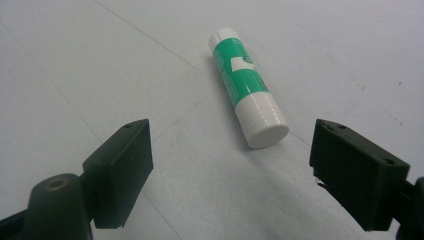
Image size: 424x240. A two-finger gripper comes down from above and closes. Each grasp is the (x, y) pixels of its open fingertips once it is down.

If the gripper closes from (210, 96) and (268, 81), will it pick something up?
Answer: Yes

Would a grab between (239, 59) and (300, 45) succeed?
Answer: No

